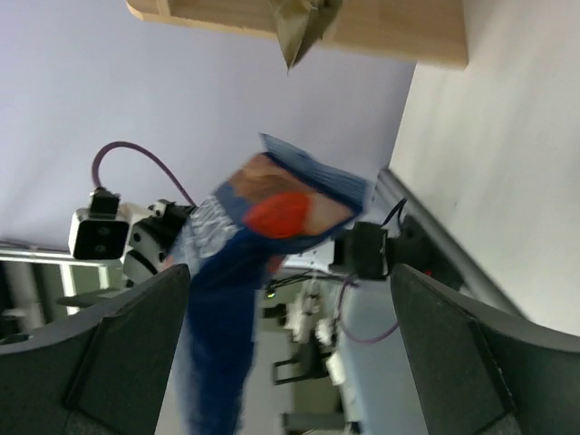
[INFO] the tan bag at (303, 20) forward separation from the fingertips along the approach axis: 14.2 inches.
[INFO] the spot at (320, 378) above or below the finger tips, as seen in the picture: Below.
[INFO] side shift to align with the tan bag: Right by 0.6 inches.
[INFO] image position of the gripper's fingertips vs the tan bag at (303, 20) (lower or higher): Lower.
